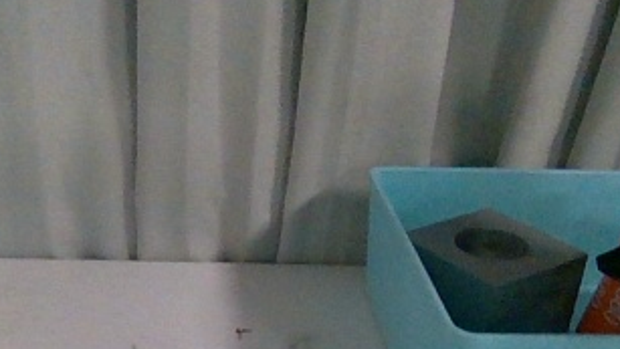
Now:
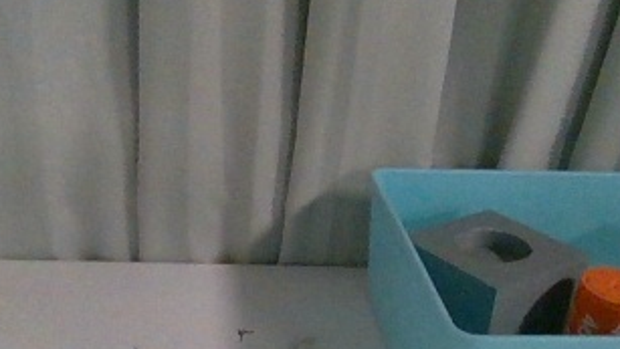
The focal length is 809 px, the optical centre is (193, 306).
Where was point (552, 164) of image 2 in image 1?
[550, 162]
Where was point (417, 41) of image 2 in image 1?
[415, 39]
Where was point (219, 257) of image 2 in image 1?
[217, 255]
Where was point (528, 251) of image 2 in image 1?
[526, 249]
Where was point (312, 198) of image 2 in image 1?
[310, 196]
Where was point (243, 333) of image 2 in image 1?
[241, 332]
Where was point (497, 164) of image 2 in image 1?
[496, 162]
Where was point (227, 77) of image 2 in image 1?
[225, 76]
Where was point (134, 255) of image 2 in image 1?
[132, 253]
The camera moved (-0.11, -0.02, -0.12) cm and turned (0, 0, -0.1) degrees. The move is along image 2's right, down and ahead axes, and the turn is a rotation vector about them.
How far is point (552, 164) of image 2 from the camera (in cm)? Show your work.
In image 1: (550, 162)
Lens distortion: small
Without the rotation = (550, 162) rotated by (0, 0, 0.1) degrees = (550, 163)
Disparity in x = 550 − 552 = -2 px, too small to triangulate
Depth ≈ 64.7 cm
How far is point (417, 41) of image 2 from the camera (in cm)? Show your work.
In image 1: (415, 39)
Lens distortion: small
Without the rotation = (415, 39) rotated by (0, 0, 0.1) degrees = (415, 39)
Disparity in x = 415 − 417 = -2 px, too small to triangulate
Depth ≈ 56.7 cm
